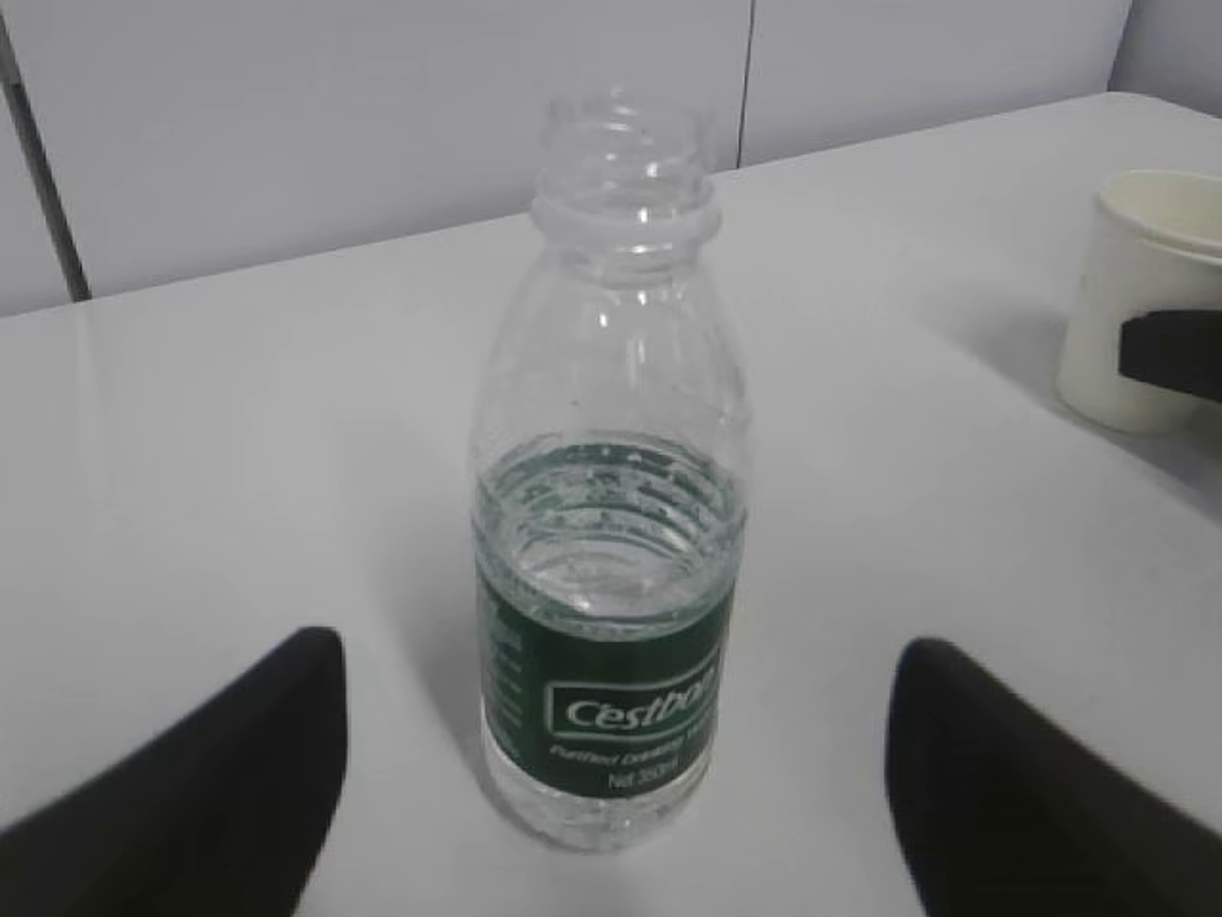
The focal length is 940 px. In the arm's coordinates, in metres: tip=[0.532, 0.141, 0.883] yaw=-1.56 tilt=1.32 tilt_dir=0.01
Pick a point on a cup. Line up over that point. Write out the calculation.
Cup: at (1156, 247)
Where the gripper would land: below the picture
Gap right in the picture ≈ 0.190 m
Gap up in the picture ≈ 0.233 m
Picture right, in the arm's axes = (cos(yaw), sin(yaw)) = (cos(-1.56), sin(-1.56)) = (0.011, -1.000)
Picture up, in the arm's axes = (-sin(yaw), cos(yaw)) = (1.000, 0.011)
Move = gap right × picture right + gap up × picture up = 0.190 × (0.011, -1.000) + 0.233 × (1.000, 0.011) = (0.235, -0.187) m
Goal = tip + move = (0.532, 0.141) + (0.235, -0.187) = (0.767, -0.046) m
Length of the move = √(0.235² + (-0.187)²) = 0.300 m
Already lined up (within 0.02 m)? 0.300 ≥ 0.02, so no
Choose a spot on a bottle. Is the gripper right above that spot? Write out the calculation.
Bottle: at (613, 415)
Where the gripper would land: below the picture
Gap right in the picture ≈ -0.002 m
Gap up in the picture ≈ 0.067 m
Picture right, in the arm's axes = (cos(yaw), sin(yaw)) = (cos(-1.56), sin(-1.56)) = (0.011, -1.000)
Picture up, in the arm's axes = (-sin(yaw), cos(yaw)) = (1.000, 0.011)
Move = gap right × picture right + gap up × picture up = -0.002 × (0.011, -1.000) + 0.067 × (1.000, 0.011) = (0.067, 0.003) m
Goal = tip + move = (0.532, 0.141) + (0.067, 0.003) = (0.599, 0.144) m
Length of the move = √(0.067² + 0.003²) = 0.067 m
Lined up (within 0.02 m)? 0.067 ≥ 0.02, so no
